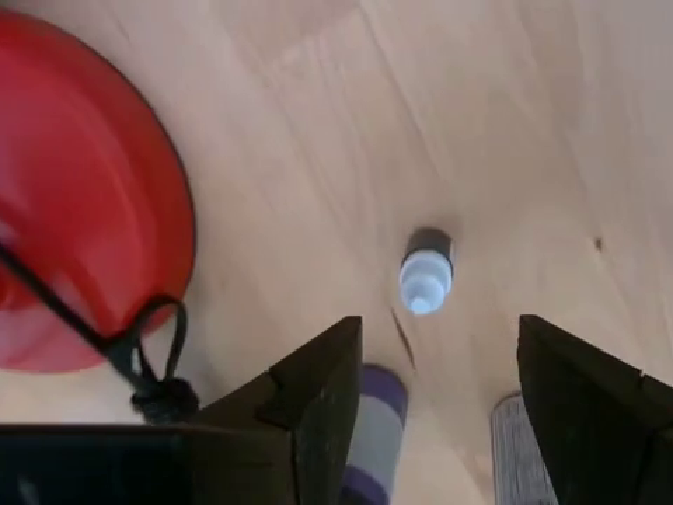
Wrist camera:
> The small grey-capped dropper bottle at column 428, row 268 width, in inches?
0.7 in
